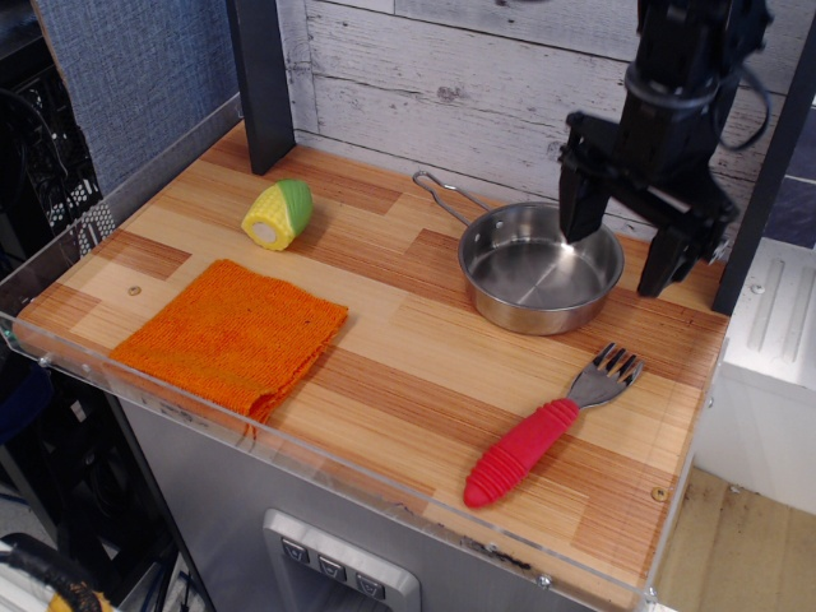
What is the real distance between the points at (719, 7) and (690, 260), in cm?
12.8
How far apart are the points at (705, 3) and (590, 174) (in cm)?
10.6
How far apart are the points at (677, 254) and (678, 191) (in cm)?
3.0
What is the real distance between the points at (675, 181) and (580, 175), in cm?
5.1
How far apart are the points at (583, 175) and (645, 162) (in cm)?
4.3
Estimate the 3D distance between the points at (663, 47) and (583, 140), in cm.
8.3
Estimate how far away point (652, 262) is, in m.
0.383
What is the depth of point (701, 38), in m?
0.311
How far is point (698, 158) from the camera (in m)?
0.376
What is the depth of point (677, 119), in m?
0.339
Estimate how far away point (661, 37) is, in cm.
32.3
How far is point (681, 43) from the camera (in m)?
0.318
